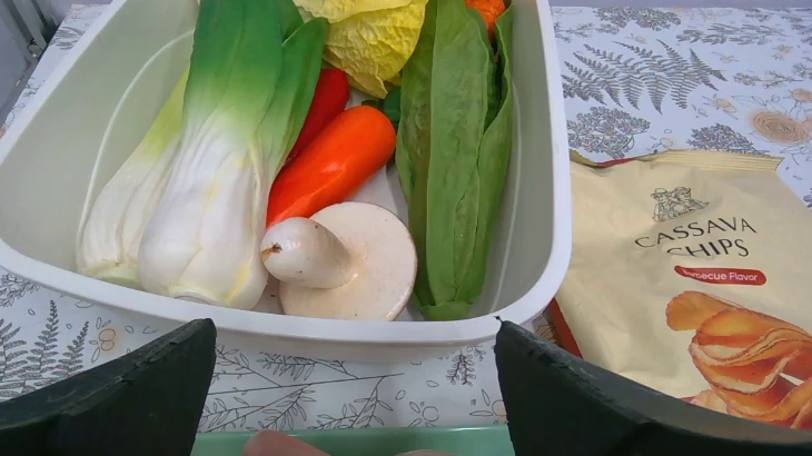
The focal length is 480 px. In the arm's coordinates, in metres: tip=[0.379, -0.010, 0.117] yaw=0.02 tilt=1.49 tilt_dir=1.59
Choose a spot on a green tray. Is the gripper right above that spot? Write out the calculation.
Green tray: pixel (360, 447)
Spot straight below the gripper: (350, 427)
Offset right in the image ~ 0.005 m
Offset up in the image ~ -0.009 m
Image right, in the arm's axes = (cos(yaw), sin(yaw)) = (cos(0.02), sin(0.02)) = (1.000, 0.020)
Image up, in the arm's axes = (-sin(yaw), cos(yaw)) = (-0.020, 1.000)
Move = offset right * image right + offset up * image up = 0.005 * (1.000, 0.020) + (-0.009) * (-0.020, 1.000) = (0.005, -0.009) m
Goal = tip + move = (0.379, -0.010) + (0.005, -0.009) = (0.384, -0.019) m
Distance to move = sqrt(0.005**2 + (-0.009)**2) = 0.010 m
Lined up (within 0.02 m)? 0.010 < 0.02, so yes
